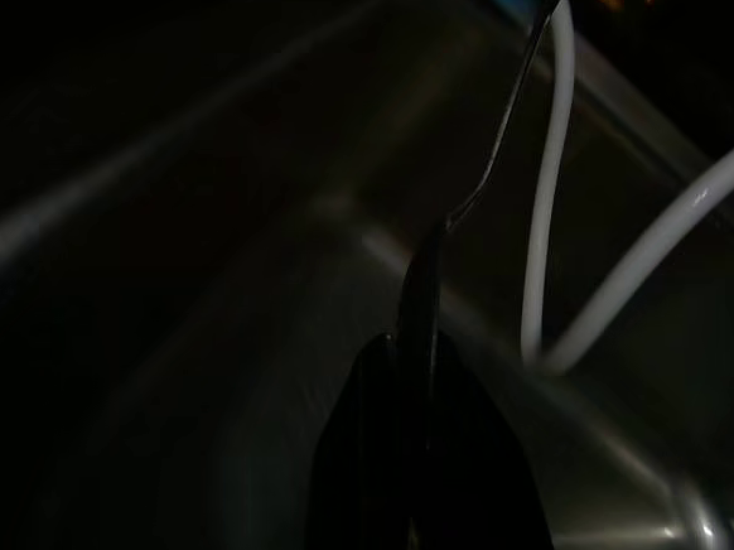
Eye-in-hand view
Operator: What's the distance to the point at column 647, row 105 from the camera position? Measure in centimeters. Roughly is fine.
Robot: ~29 centimeters
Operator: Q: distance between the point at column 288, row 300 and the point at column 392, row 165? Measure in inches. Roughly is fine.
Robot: ~4 inches
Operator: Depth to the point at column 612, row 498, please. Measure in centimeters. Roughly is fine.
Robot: ~39 centimeters
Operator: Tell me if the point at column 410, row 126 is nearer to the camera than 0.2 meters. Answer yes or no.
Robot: no
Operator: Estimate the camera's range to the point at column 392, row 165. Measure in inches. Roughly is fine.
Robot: ~13 inches
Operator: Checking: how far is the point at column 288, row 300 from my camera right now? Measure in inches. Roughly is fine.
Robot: ~13 inches
